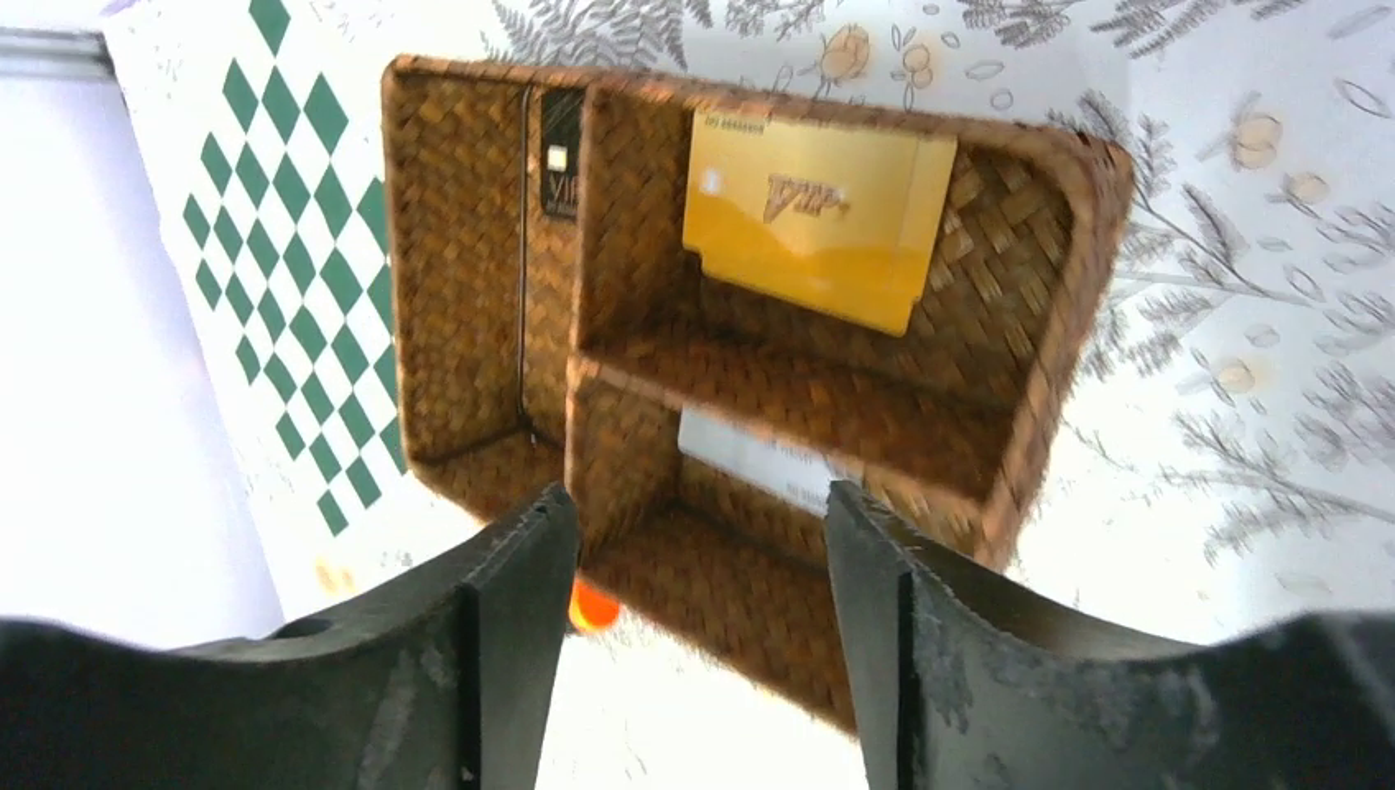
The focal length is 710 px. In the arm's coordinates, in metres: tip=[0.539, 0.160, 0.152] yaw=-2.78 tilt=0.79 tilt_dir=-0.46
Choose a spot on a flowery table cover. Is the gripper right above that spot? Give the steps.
Flowery table cover: at (1213, 525)
Spot straight below the gripper: (927, 345)
Gap right in the image ≈ 0.097 m
Gap up in the image ≈ -0.047 m
Image right, in the arm's axes = (cos(yaw), sin(yaw)) = (cos(-2.78), sin(-2.78)) = (-0.935, -0.354)
Image up, in the arm's axes = (-sin(yaw), cos(yaw)) = (0.354, -0.935)
Move = gap right × image right + gap up × image up = 0.097 × (-0.935, -0.354) + (-0.047) × (0.354, -0.935) = (-0.107, 0.010) m
Target = tip + move = (0.539, 0.160) + (-0.107, 0.010) = (0.432, 0.170) m
Length of the move = √((-0.107)² + 0.010²) = 0.107 m
Lined up (within 0.02 m)? 0.107 ≥ 0.02, so no
